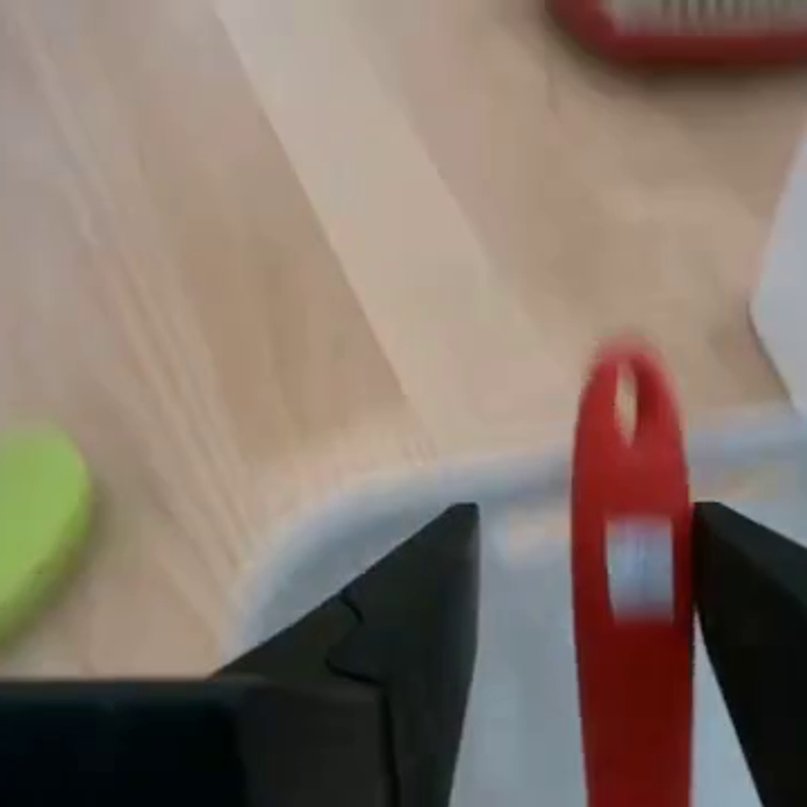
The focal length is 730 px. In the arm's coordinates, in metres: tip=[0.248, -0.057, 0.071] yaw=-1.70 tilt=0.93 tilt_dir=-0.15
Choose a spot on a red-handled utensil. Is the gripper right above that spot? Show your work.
Red-handled utensil: pixel (631, 469)
Where the gripper would land: (582, 531)
Offset right in the picture ≈ 0.004 m
Offset up in the picture ≈ 0.001 m
Picture right, in the arm's axes = (cos(yaw), sin(yaw)) = (cos(-1.70), sin(-1.70)) = (-0.129, -0.992)
Picture up, in the arm's axes = (-sin(yaw), cos(yaw)) = (0.992, -0.129)
Move = offset right × picture right + offset up × picture up = 0.004 × (-0.129, -0.992) + 0.001 × (0.992, -0.129) = (0.000, -0.004) m
Goal = tip + move = (0.248, -0.057) + (0.000, -0.004) = (0.248, -0.061) m
Distance to move = √(0.000² + (-0.004)²) = 0.004 m
Lined up (within 0.02 m)? 0.004 < 0.02, so yes
